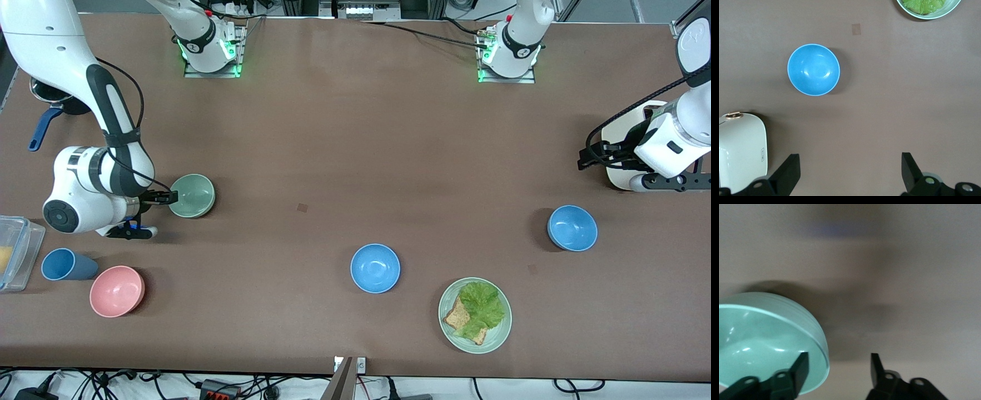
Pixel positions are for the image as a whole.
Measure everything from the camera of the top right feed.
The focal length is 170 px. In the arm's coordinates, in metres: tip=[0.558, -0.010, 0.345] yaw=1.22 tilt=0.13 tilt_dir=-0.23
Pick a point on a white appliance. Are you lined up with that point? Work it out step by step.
White appliance: at (741, 151)
Spot straight below the gripper: (857, 86)
Offset right in the picture ≈ -0.282 m
Offset up in the picture ≈ -0.133 m
Picture right, in the arm's axes = (cos(yaw), sin(yaw)) = (cos(1.22), sin(1.22)) = (0.344, 0.939)
Picture up, in the arm's axes = (-sin(yaw), cos(yaw)) = (-0.939, 0.344)
Move = offset right × picture right + offset up × picture up = -0.282 × (0.344, 0.939) + (-0.133) × (-0.939, 0.344) = (0.028, -0.311) m
Target = tip + move = (0.558, -0.010) + (0.028, -0.311) = (0.586, -0.321) m
Distance to move = √(0.028² + (-0.311)²) = 0.312 m
Lined up (within 0.02 m)? 0.312 ≥ 0.02, so no
